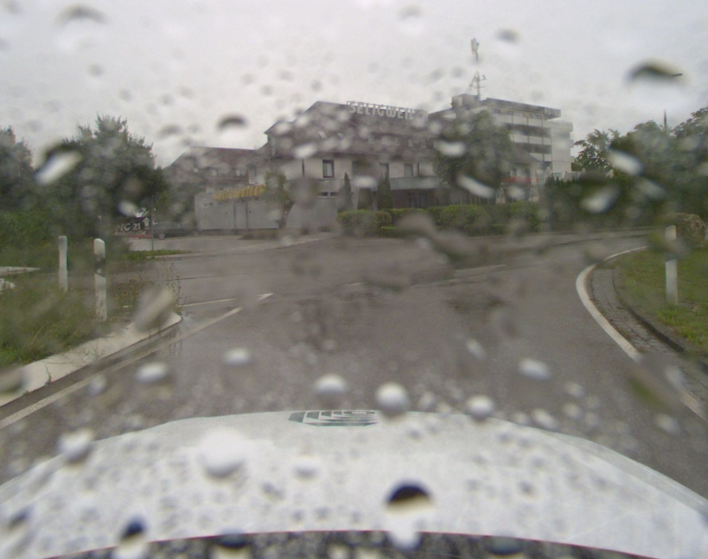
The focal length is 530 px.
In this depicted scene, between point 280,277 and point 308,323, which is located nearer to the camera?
point 308,323

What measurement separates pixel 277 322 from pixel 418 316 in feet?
6.42

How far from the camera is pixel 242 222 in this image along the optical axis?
45.3 metres

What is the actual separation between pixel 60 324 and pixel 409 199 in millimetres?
40468

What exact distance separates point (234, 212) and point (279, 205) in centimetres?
1514

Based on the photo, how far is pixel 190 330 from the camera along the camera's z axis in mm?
7054

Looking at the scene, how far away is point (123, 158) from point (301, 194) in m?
16.4

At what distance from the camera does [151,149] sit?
24405 millimetres

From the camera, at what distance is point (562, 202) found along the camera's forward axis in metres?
29.1

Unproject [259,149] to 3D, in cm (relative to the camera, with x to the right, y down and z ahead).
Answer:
(-946, -1277, 5053)

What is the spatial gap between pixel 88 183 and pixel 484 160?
72.4ft

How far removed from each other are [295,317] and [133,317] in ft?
7.30

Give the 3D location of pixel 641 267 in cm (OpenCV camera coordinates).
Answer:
(565, -29, 1081)

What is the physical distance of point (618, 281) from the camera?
9.27 m

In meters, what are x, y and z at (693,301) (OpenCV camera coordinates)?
(4.66, 0.25, 7.66)

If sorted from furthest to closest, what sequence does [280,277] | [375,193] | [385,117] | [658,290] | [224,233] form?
1. [385,117]
2. [224,233]
3. [375,193]
4. [280,277]
5. [658,290]

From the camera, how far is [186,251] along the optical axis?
24270 millimetres

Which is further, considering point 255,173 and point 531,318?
point 255,173

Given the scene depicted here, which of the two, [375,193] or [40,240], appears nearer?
[40,240]

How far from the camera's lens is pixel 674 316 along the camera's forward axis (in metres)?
6.78

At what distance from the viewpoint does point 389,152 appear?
48.3m

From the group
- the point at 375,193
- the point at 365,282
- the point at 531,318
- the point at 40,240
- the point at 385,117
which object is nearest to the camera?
the point at 40,240

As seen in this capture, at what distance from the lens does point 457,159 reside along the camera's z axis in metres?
31.8
